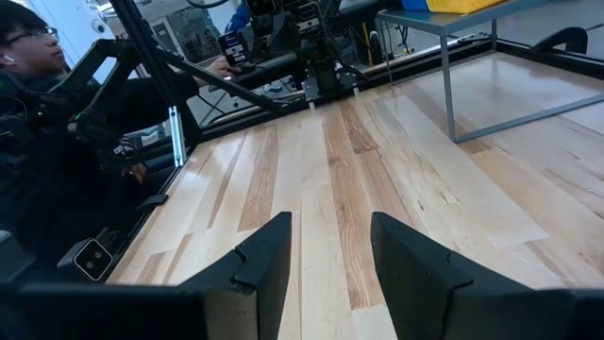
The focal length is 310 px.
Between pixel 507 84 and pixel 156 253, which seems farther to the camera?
pixel 507 84

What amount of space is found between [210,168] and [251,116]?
206 mm

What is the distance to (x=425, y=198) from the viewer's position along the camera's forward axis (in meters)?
0.342

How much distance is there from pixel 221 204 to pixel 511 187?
38.2 centimetres

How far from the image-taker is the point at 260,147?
62.5 cm

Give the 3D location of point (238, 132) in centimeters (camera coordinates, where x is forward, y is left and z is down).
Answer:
(75.0, 15.8, -9.6)

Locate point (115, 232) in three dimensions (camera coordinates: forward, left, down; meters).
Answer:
(0.465, 0.287, 0.093)

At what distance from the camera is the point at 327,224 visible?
0.358 meters

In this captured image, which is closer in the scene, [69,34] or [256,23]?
[256,23]

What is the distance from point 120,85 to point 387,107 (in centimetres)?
65.7

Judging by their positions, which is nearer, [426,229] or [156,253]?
[426,229]

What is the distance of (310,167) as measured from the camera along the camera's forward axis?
48.5 centimetres

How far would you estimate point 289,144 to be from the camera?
0.593 m

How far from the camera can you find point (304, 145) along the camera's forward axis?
562 mm

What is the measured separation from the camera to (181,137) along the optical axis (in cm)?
71.1

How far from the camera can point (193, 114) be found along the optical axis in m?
0.755

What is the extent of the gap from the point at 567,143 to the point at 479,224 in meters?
0.164

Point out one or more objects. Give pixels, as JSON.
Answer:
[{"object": "person", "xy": [39, 142]}]
